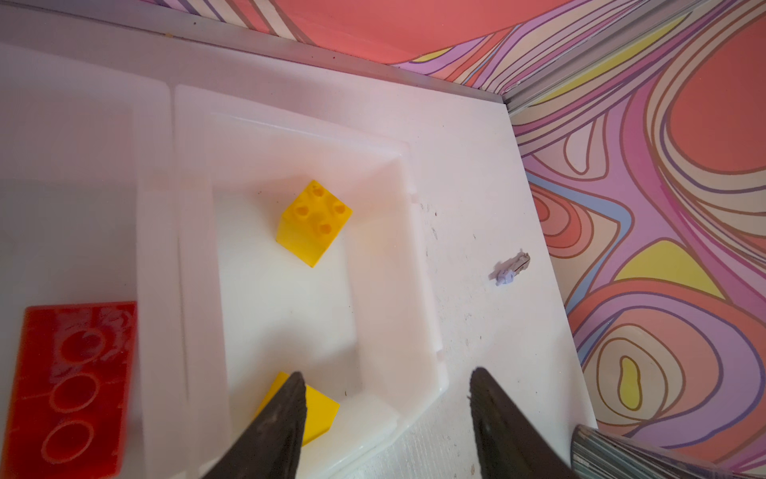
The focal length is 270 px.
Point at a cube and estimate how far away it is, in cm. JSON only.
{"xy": [313, 222], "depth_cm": 16.5}
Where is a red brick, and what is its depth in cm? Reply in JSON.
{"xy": [70, 385], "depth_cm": 10.4}
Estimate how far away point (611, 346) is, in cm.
47.7
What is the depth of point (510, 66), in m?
0.419
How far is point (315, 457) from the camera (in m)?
0.137
